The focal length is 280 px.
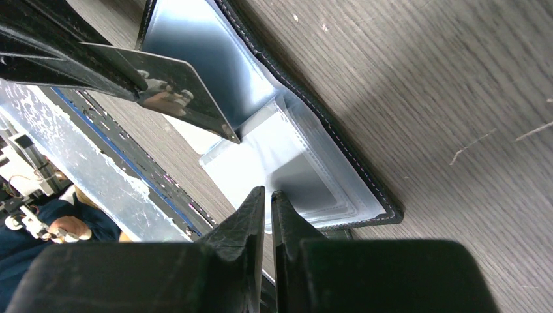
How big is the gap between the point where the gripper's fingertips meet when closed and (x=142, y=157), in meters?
0.206

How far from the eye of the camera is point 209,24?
113mm

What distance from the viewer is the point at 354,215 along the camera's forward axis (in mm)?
127

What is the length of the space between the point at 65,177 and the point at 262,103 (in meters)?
1.089

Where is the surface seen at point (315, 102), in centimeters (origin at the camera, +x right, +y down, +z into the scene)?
(1.8, -2.4, 12.0)

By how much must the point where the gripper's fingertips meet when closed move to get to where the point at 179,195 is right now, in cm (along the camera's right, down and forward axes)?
(-9.9, 2.0, 15.7)

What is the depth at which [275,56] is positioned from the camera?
0.390ft

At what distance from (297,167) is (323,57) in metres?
0.048

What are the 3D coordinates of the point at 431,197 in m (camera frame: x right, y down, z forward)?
(0.067, 0.016, 0.118)

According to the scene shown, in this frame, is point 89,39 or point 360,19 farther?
point 89,39

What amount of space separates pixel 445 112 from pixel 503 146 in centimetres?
2.1

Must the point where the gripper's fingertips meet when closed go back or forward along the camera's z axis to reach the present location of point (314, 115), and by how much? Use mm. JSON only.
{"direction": "back", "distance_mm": 30}

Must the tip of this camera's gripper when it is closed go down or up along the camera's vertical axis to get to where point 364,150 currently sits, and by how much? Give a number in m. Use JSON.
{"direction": "up", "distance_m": 0.022}

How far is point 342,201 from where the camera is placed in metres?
0.126

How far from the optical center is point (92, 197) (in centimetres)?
68.0

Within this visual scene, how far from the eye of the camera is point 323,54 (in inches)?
4.17

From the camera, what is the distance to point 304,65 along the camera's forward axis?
0.114 metres

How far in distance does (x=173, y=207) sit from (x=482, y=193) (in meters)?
0.312

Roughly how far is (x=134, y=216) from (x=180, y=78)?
1.547 ft

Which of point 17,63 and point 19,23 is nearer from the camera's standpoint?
point 19,23

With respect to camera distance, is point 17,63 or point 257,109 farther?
point 17,63

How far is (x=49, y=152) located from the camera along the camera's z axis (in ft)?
2.079

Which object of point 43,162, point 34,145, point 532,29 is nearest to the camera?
point 532,29

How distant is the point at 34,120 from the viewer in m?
0.498

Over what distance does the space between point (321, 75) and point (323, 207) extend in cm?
6.1

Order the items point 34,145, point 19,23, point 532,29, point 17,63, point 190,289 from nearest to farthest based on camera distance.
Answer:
point 190,289 → point 532,29 → point 19,23 → point 17,63 → point 34,145

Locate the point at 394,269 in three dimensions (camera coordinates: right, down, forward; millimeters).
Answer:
(14, 13, 32)
